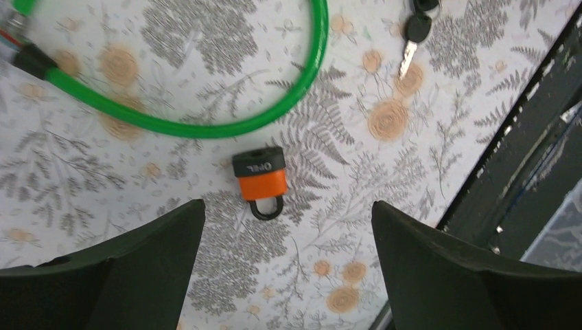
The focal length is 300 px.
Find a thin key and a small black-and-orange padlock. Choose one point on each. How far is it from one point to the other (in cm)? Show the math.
Thin key: at (418, 22), depth ~ 24.8 cm
Small black-and-orange padlock: at (257, 164), depth ~ 25.4 cm
Gap in the image plane ~ 18.2 cm
Depth gap = 25.4 - 24.8 = 0.6 cm
Straight-line distance = sqrt(gap in the image plane**2 + depth gap**2) = sqrt(18.2**2 + 0.6**2) = 18.2 cm
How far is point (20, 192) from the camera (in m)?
0.261
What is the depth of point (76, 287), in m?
0.061
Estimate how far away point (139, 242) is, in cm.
9.0
